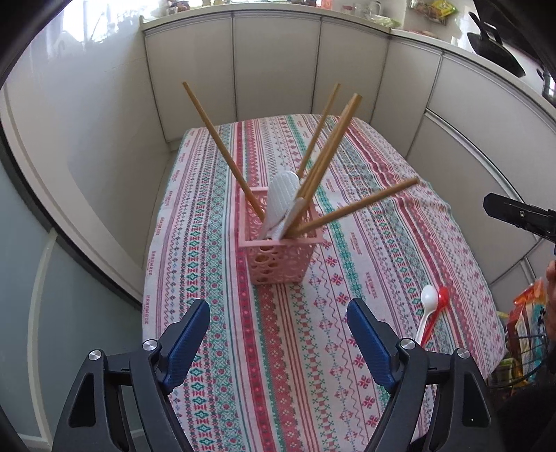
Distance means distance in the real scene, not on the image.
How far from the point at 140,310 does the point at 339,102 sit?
1.28 m

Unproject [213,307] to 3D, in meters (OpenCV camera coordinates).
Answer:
(-0.083, 0.080, 0.254)

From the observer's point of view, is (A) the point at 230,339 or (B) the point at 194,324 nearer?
(B) the point at 194,324

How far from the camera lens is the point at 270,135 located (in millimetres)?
508

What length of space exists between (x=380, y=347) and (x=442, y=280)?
0.33 m

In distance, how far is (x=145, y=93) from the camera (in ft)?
2.06

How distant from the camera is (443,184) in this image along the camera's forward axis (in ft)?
2.35

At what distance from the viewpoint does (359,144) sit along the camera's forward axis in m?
0.51

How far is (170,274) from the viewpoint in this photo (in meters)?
0.27

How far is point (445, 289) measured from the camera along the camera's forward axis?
27.1cm

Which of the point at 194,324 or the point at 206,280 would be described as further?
the point at 206,280

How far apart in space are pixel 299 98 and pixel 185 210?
0.95 meters

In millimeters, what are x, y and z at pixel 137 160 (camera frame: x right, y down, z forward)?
(-535, -315, 632)

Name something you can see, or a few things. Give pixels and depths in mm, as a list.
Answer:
- pink holder [278,257]: 218 mm
- tabletop [399,222]: 354 mm
- white ribbed utensil [283,201]: 192 mm

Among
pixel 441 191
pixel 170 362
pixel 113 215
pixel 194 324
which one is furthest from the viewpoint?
pixel 441 191

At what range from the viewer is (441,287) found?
0.28m

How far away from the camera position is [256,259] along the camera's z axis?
0.710ft

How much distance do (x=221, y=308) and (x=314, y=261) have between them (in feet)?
0.47
